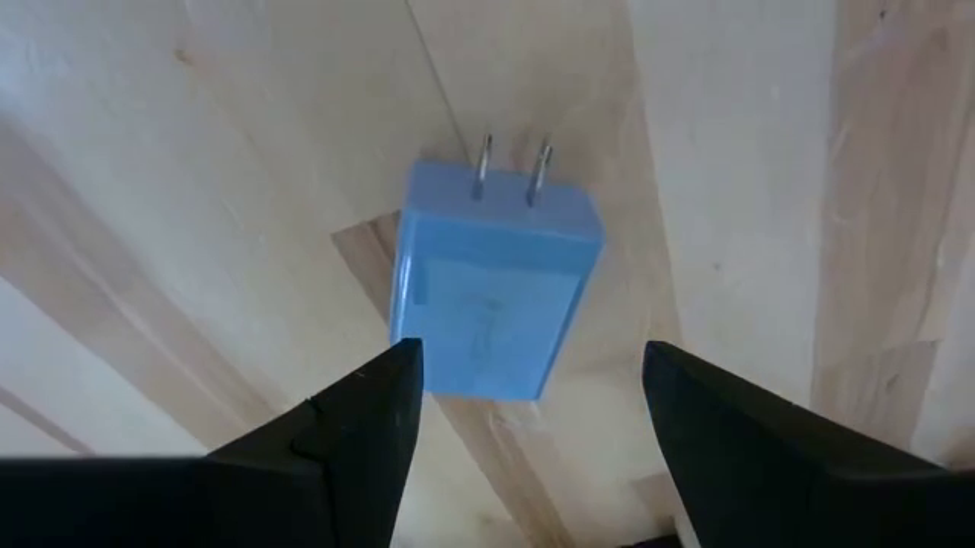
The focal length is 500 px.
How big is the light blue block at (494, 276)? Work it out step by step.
True span ≈ 5.9 cm
Opposite edges: (478, 397), (509, 172)
Span in pixels = √((509 - 478)² + (397 - 172)²) = 227 px
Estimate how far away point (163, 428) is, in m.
0.18
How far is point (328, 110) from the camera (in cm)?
11.4
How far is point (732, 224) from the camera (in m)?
0.14
